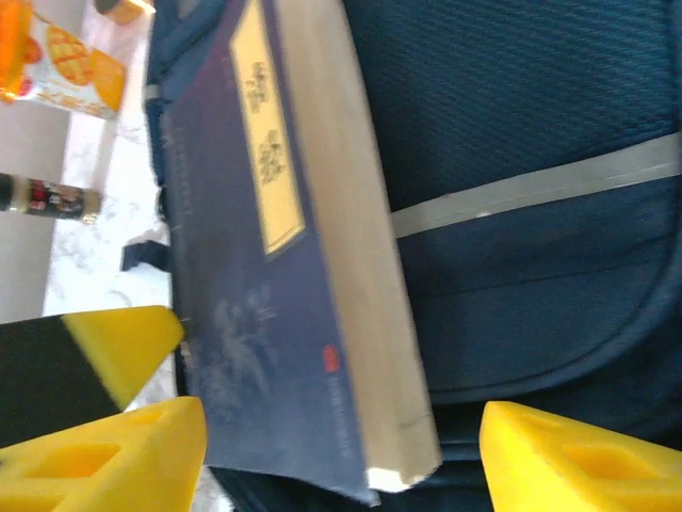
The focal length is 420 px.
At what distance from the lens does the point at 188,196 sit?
0.721ft

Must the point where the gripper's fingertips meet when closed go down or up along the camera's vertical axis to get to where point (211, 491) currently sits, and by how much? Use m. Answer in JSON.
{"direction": "down", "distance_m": 0.127}

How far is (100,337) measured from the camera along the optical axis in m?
0.134

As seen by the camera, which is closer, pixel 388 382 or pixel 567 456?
pixel 567 456

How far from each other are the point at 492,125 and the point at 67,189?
46.0 cm

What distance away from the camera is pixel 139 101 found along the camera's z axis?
0.427m

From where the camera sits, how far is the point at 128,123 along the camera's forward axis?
0.438m

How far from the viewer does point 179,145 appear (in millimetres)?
230

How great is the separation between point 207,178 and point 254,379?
0.321ft

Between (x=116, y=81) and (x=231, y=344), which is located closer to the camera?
(x=231, y=344)

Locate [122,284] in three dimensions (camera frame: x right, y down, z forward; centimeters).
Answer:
(-21.5, 2.4, 41.0)

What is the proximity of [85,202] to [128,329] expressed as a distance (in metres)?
0.377

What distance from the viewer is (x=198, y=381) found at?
20.5cm

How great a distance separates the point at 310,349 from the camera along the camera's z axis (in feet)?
0.445

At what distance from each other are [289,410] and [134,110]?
402 millimetres

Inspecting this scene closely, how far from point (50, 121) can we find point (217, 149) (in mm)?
543

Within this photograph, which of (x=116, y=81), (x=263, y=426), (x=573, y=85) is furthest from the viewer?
(x=116, y=81)

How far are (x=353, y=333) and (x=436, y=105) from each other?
8.1 cm

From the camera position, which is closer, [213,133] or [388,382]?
[388,382]

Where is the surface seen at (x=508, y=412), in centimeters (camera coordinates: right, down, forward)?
(3.3, 3.0, 8.2)

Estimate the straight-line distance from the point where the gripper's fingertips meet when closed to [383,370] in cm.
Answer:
3.1

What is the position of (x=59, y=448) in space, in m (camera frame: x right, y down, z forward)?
(-0.047, 0.031, 0.069)

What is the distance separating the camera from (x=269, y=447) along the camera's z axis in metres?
0.156

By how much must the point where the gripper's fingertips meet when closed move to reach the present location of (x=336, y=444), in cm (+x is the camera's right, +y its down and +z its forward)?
(-0.2, 1.9, 3.2)

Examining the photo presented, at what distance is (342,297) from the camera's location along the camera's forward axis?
127 mm

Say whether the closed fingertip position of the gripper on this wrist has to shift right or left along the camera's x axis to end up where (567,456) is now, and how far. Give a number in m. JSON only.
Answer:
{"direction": "right", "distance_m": 0.036}

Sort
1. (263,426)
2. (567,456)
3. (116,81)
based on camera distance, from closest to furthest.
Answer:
(567,456), (263,426), (116,81)
